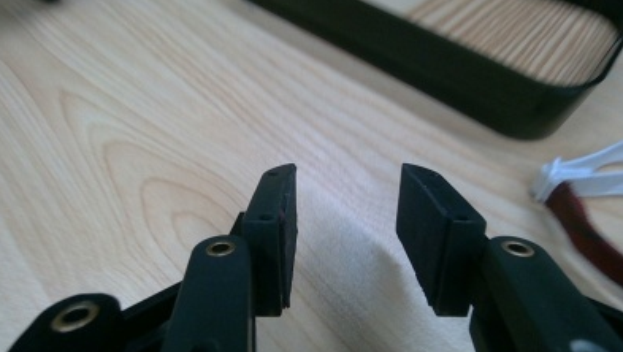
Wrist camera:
Input: Let me know whether pixel 416,335 is farther from the camera than 0.05 m. (Y/N)
Output: Y
Input: If I'm looking through this camera, how far away is pixel 408,16 in m?
Output: 0.178 m
Input: Could you work out the distance between pixel 408,16 and pixel 159,127 in m?
Output: 0.135 m
Input: What's the camera depth reading for pixel 159,127 in m?
Output: 0.154 m
Input: depth of pixel 535,118
[m]
Output: 0.128 m
Input: How much distance separates the camera from pixel 595,83 in m?
Output: 0.118 m
Input: the depth at pixel 492,154 in m?
Output: 0.137 m
Input: Depth to pixel 294,138, please. [m]
Output: 0.146 m
